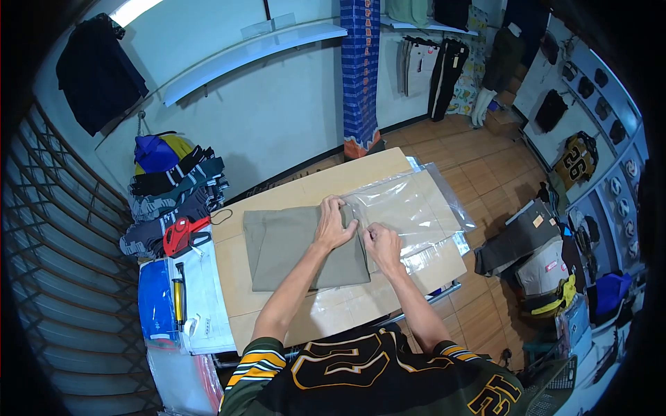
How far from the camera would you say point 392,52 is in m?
1.422

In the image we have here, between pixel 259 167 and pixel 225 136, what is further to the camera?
pixel 259 167

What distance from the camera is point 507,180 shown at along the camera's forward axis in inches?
63.30

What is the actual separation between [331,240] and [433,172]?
0.458m

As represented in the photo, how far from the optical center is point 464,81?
5.931ft

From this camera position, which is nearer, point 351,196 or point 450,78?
point 351,196

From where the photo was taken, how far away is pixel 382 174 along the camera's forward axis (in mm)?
716

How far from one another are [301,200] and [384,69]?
158.3cm

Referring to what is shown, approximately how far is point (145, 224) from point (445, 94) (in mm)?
2635

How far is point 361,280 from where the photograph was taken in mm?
558

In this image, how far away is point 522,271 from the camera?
105.9cm

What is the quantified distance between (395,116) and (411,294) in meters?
1.873

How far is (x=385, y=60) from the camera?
1452 millimetres

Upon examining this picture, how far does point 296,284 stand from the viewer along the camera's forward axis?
46.4 cm

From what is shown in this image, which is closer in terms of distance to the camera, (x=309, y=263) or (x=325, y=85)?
(x=309, y=263)

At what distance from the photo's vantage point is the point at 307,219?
62.7 cm

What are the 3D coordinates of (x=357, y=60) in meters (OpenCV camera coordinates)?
(0.186, -1.007, 1.132)

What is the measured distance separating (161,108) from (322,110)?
129.7 centimetres

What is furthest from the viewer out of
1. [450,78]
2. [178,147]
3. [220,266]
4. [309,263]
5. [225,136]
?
[450,78]

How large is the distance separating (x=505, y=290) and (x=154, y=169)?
2.830 meters

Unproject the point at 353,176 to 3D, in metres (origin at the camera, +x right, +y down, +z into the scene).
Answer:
(0.082, -0.125, 0.716)

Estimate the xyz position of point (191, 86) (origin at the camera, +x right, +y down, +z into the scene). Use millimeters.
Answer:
(-850, -783, 931)

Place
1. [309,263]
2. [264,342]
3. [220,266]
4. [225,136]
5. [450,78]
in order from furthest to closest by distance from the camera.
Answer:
[450,78] → [225,136] → [220,266] → [309,263] → [264,342]
